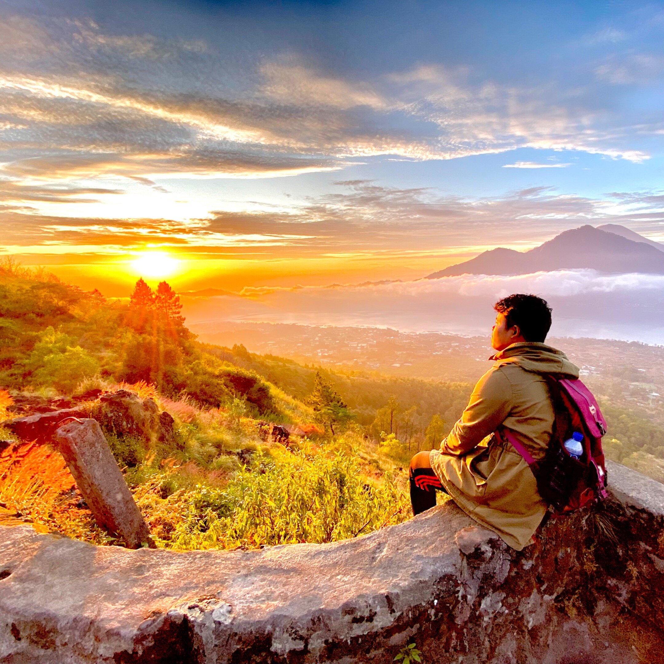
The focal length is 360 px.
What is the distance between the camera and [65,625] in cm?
243

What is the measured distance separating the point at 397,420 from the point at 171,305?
3895 centimetres

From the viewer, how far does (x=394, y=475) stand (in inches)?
575

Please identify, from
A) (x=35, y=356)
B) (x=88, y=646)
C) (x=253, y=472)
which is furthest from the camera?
(x=35, y=356)

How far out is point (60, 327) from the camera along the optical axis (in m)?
16.1

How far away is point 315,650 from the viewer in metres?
2.38

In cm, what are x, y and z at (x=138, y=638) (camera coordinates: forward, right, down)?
(233, -126, 200)

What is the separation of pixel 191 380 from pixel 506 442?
52.5 feet

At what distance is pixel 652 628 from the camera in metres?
3.25

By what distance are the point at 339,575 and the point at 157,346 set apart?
16593 mm

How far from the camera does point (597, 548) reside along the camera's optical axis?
345cm

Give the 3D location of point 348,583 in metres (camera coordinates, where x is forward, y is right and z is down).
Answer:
(2.71, 0.12, 1.90)

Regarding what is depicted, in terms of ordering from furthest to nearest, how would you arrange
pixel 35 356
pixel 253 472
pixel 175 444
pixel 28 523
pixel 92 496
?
pixel 35 356 > pixel 175 444 > pixel 253 472 > pixel 92 496 > pixel 28 523

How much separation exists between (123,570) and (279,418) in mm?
17305

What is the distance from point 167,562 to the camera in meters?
3.00

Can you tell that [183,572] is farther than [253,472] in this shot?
No

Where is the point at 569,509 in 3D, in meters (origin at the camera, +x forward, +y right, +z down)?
(2.80, 1.86, 1.39)

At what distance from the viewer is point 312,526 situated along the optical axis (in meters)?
4.86

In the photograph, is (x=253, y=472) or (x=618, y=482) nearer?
(x=618, y=482)

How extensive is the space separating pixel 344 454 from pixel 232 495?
4.60 meters

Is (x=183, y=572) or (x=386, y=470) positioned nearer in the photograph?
(x=183, y=572)

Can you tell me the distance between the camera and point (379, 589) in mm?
2621

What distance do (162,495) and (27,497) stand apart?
8.20 ft
